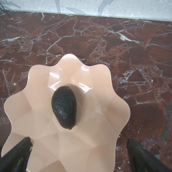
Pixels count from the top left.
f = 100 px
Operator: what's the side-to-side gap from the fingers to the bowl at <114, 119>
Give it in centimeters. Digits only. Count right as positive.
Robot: 7.4
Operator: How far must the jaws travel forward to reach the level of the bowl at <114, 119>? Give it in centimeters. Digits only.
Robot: 7.9
